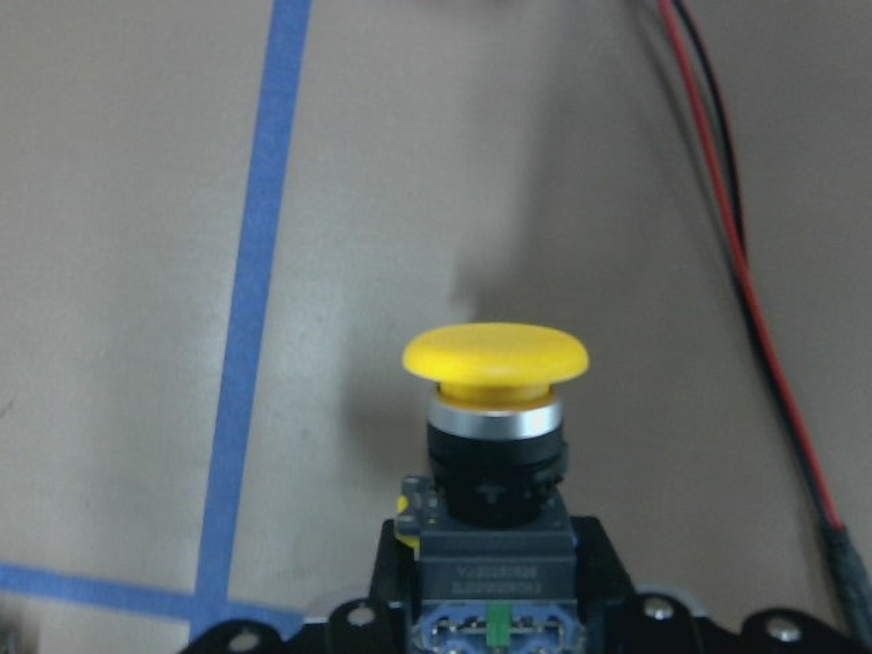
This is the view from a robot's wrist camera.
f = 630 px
Q1. Give me a length estimate for the yellow button. I need it in millimeters. Just the number.
A1. 41

Q2. Depth of the yellow button from the viewer? I need it in millimeters. Just the number.
A2. 131

